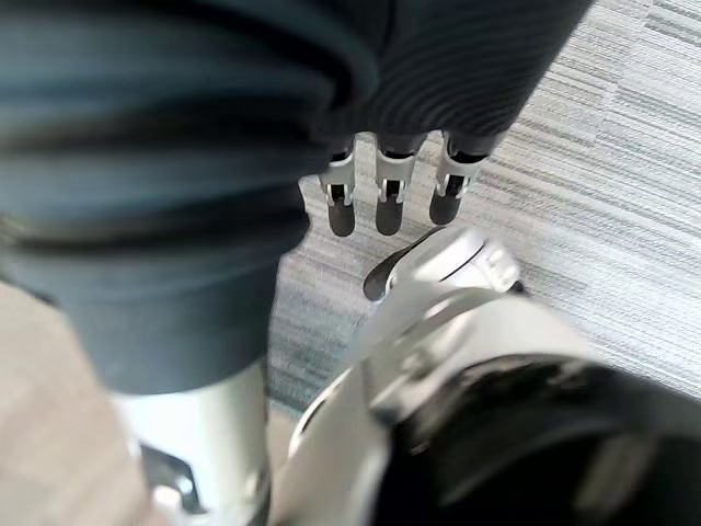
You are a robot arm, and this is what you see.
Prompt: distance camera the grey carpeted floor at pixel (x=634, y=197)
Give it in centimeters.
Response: 51.5

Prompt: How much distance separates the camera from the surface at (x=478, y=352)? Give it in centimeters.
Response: 15.1

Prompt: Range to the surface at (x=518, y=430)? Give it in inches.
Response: 4.3

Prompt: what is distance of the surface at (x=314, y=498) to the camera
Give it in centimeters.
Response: 11.7

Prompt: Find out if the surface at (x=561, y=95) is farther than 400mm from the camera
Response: Yes

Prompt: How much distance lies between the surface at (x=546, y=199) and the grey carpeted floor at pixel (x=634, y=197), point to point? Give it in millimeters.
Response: 133

